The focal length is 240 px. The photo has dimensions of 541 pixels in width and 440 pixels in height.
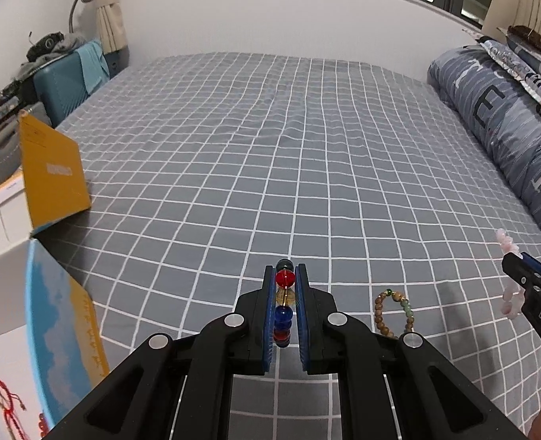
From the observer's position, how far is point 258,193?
0.372 m

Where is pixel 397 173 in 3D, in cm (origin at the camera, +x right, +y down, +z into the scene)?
(25.6, -9.4, 43.9)

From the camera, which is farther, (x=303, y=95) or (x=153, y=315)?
(x=303, y=95)

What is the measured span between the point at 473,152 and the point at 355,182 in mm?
520

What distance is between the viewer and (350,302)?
247 millimetres

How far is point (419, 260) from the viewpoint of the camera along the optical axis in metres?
0.285

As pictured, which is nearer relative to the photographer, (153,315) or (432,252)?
(153,315)

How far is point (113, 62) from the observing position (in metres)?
0.806

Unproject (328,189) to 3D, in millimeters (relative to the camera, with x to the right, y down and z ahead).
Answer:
(93, -49, 384)

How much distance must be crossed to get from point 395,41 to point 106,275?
117.4 centimetres

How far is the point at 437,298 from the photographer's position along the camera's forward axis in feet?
0.797

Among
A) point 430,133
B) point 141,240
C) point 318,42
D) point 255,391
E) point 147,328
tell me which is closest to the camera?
point 255,391

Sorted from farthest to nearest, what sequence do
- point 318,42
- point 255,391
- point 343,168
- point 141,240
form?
point 318,42
point 343,168
point 141,240
point 255,391

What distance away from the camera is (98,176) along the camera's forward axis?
0.397 meters

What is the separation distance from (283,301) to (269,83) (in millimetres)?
760

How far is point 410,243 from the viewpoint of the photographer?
1.011 feet

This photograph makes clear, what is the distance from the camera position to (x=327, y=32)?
2.442ft

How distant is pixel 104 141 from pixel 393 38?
43.10 inches

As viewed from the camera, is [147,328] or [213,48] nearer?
[147,328]

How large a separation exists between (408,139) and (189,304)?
0.615m

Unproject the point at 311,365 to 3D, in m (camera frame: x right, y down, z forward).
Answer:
(0.011, 0.042, 0.061)

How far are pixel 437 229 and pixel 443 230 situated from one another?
0.012 meters

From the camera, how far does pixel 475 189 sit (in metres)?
0.414
